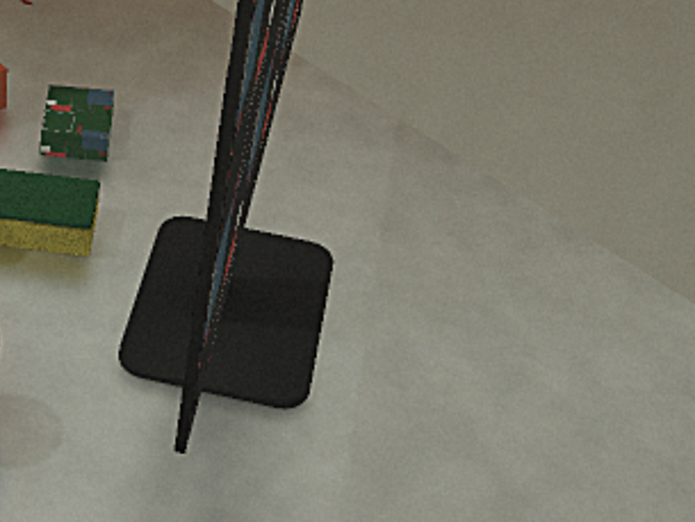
The monitor seen at (270, 263) and the sponge seen at (39, 210): distance?
approx. 0.22 metres
Checking: how far is point (108, 51) from point (26, 204)?
approx. 0.34 metres
How far away does point (281, 199) sit from the point where this was shot?
approx. 1.48 metres
Could you tell me how far apart point (315, 336) and point (17, 395) really are?
approx. 0.28 metres
How far into the scene is the monitor seen at (270, 263), counting from the camera?
approx. 1.39 metres
Hey, which is nearer the camera, point (108, 51) or point (26, 204)?
point (26, 204)
The sponge seen at (39, 210) is how far from the camera?
approx. 1.34 metres
Nearer to camera: point (315, 336), or point (115, 90)?
point (315, 336)
